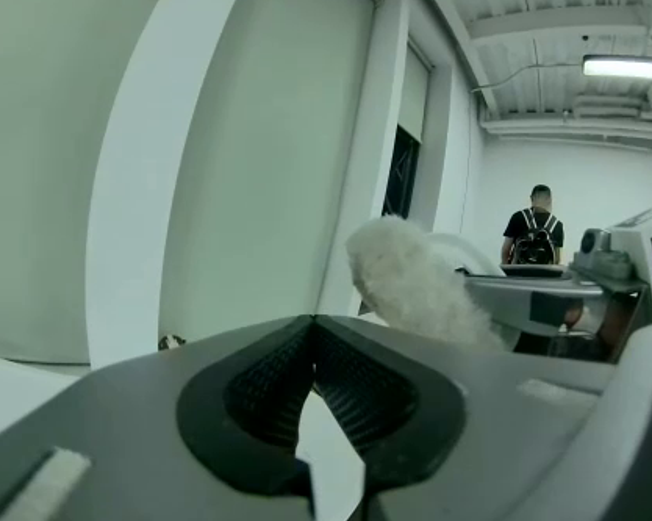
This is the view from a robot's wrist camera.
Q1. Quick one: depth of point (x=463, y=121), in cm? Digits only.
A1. 182.1

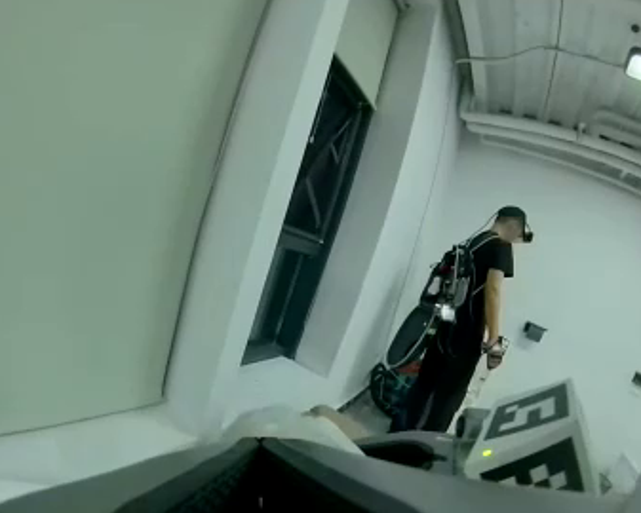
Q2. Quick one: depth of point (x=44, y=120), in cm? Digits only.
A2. 38.0

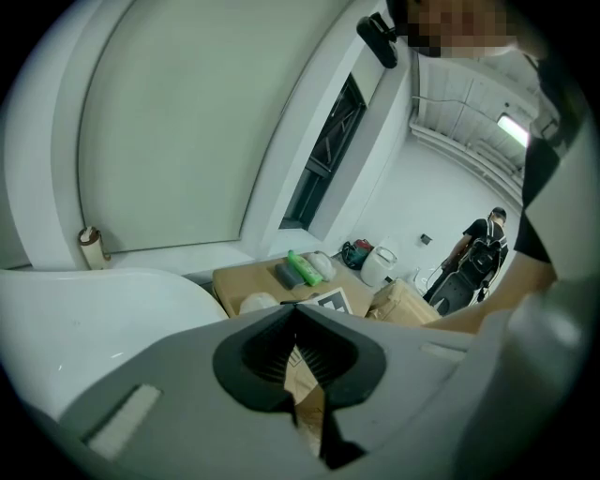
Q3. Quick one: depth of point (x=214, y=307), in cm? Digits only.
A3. 39.7

